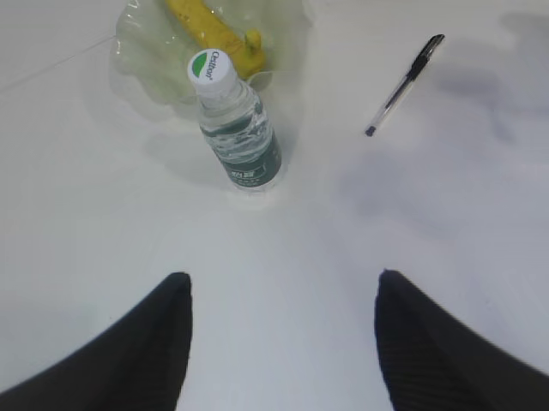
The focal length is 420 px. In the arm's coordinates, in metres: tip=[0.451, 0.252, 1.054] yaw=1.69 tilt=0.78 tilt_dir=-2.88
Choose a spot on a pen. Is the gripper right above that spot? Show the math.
Pen: pixel (422, 59)
Where the gripper would land: (323, 348)
Gap right in the image ≈ 0.121 m
Gap up in the image ≈ 0.305 m
Image right, in the arm's axes = (cos(yaw), sin(yaw)) = (cos(1.69), sin(1.69)) = (-0.119, 0.993)
Image up, in the arm's axes = (-sin(yaw), cos(yaw)) = (-0.993, -0.119)
Move = gap right × image right + gap up × image up = 0.121 × (-0.119, 0.993) + 0.305 × (-0.993, -0.119) = (-0.317, 0.084) m
Target = tip + move = (0.451, 0.252) + (-0.317, 0.084) = (0.134, 0.336) m
Distance to move = √((-0.317)² + 0.084²) = 0.328 m
Lined up (within 0.02 m)? 0.328 ≥ 0.02, so no
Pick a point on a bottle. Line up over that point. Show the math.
Bottle: pixel (235, 124)
Where the gripper would land: (323, 348)
Gap right in the image ≈ -0.057 m
Gap up in the image ≈ 0.160 m
Image right, in the arm's axes = (cos(yaw), sin(yaw)) = (cos(1.69), sin(1.69)) = (-0.119, 0.993)
Image up, in the arm's axes = (-sin(yaw), cos(yaw)) = (-0.993, -0.119)
Move = gap right × image right + gap up × image up = -0.057 × (-0.119, 0.993) + 0.160 × (-0.993, -0.119) = (-0.152, -0.076) m
Target = tip + move = (0.451, 0.252) + (-0.152, -0.076) = (0.299, 0.176) m
Distance to move = √((-0.152)² + (-0.076)²) = 0.170 m
Lined up to begin with (within 0.02 m)? 0.170 ≥ 0.02, so no
